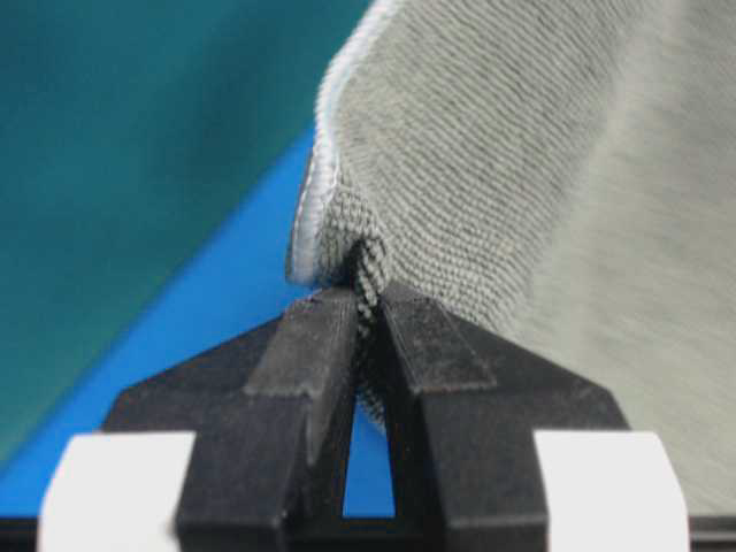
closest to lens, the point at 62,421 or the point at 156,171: point at 62,421
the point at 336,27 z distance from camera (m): 0.277
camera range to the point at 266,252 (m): 0.238
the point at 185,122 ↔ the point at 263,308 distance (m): 0.075
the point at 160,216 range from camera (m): 0.243
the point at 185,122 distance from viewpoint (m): 0.255
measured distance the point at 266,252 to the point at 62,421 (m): 0.080
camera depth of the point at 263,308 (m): 0.230
